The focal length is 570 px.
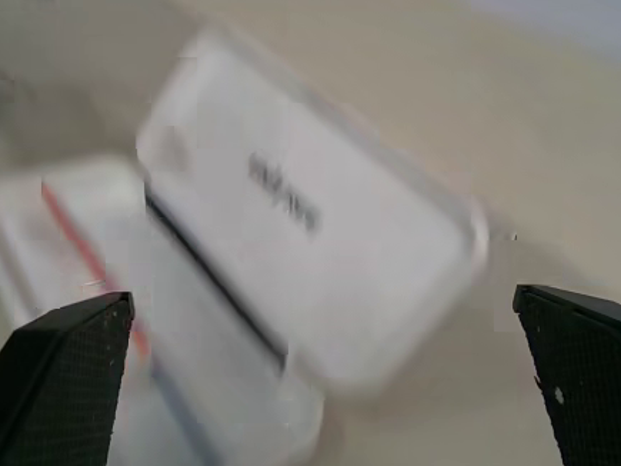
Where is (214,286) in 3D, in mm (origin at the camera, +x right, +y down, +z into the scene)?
(-46, 26, 266)

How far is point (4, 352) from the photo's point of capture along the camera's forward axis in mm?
69

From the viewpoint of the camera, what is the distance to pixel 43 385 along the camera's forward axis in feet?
0.21

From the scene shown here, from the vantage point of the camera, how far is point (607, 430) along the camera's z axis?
0.07m

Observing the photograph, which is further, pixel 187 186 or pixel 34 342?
pixel 187 186

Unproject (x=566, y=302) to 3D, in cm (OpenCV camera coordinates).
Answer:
(3.9, 1.1, 8.8)

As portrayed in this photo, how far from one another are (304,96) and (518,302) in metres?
0.16

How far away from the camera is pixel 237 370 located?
0.24 m

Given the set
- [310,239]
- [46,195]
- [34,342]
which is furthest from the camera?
[46,195]

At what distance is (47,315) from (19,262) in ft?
0.68

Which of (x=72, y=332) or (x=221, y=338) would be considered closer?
(x=72, y=332)

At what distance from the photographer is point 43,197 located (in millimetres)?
305

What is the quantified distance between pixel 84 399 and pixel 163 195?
206 millimetres

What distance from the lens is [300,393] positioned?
238 millimetres

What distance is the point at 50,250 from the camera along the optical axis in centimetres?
27.0

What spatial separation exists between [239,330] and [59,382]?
0.624 feet

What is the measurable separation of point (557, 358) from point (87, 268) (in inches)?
9.10

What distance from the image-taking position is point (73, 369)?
0.238 ft

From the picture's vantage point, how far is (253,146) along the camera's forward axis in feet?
0.80

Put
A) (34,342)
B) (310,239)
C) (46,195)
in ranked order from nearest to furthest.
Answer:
(34,342)
(310,239)
(46,195)

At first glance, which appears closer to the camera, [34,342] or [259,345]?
[34,342]

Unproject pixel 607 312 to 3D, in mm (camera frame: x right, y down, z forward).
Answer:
(41, 11, 80)
